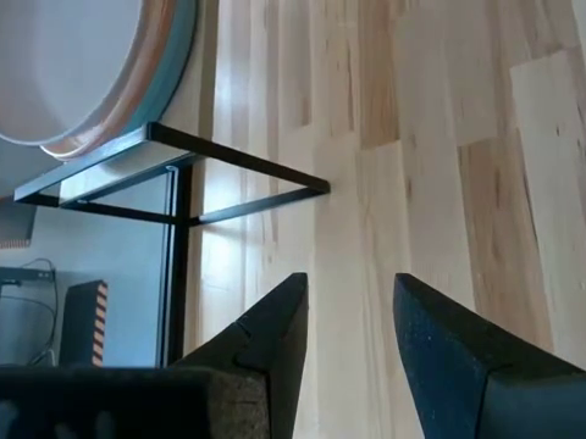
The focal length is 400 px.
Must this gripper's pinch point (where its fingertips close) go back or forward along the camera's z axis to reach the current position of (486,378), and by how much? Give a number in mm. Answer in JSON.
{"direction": "back", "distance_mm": 51}

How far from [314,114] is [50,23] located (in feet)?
0.759

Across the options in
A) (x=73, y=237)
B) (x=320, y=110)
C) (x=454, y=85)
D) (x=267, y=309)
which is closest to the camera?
(x=267, y=309)

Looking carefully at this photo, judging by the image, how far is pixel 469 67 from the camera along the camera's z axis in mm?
297

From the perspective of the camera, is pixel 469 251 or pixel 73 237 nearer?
pixel 469 251

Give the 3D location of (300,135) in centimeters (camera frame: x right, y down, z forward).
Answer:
(0.8, -8.3, 39.5)

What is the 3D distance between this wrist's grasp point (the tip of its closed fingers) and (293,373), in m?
0.036

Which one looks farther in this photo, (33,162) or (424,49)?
(33,162)

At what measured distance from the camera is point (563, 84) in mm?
251

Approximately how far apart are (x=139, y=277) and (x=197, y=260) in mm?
1803

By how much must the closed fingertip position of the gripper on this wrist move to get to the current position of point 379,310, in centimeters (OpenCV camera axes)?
(5.0, 5.1, 19.8)

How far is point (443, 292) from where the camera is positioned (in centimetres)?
27.7

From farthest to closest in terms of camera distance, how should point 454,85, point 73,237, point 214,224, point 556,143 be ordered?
point 73,237 → point 214,224 → point 454,85 → point 556,143

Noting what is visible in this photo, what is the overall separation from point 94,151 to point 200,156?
67mm

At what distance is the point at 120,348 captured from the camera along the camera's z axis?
2099 millimetres

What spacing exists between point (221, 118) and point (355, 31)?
7.49 inches

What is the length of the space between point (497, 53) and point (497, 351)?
0.291 meters

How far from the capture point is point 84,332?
2354 mm

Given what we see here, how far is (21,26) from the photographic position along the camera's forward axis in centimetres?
33.2

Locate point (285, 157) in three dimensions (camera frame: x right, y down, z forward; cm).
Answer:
(-0.7, -6.2, 40.3)

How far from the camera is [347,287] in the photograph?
0.328 meters

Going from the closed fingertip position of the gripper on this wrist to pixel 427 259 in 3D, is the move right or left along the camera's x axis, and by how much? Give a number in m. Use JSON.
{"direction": "right", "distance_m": 0.083}

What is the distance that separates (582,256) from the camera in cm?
22.7

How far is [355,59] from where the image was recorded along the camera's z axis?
1.211 ft

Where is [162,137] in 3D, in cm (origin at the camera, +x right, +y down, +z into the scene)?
(-7.2, -4.6, 22.6)

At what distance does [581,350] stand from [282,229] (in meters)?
0.255

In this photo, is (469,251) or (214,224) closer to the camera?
(469,251)
